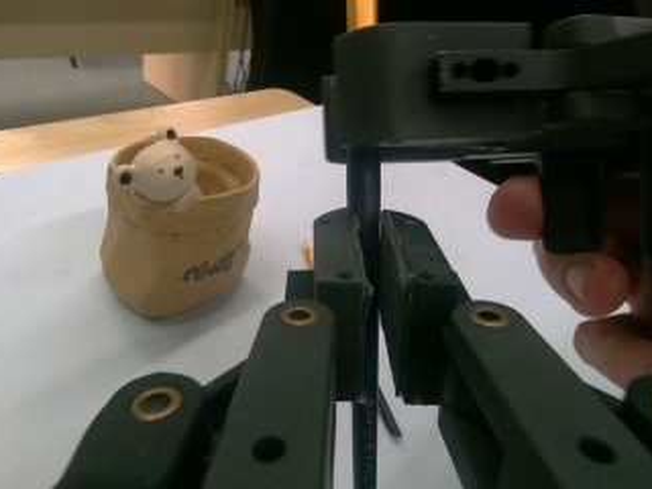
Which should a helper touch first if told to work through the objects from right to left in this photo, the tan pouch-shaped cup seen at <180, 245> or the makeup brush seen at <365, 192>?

the makeup brush

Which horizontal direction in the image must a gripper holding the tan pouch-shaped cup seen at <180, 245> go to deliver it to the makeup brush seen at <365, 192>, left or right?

right

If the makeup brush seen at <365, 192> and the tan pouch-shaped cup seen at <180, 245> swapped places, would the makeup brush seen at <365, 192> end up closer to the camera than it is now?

no

